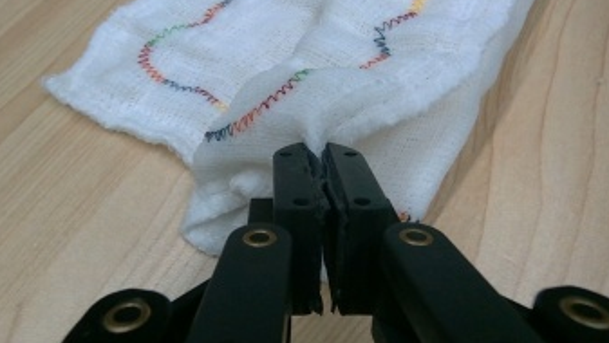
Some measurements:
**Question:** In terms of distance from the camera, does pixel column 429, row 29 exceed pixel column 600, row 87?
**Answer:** nope

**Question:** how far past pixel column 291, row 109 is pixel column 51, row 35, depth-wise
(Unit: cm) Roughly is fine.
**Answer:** ~7 centimeters

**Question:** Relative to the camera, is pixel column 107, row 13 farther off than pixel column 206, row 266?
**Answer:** yep

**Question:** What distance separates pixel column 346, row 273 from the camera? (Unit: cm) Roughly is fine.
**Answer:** ~8 centimeters

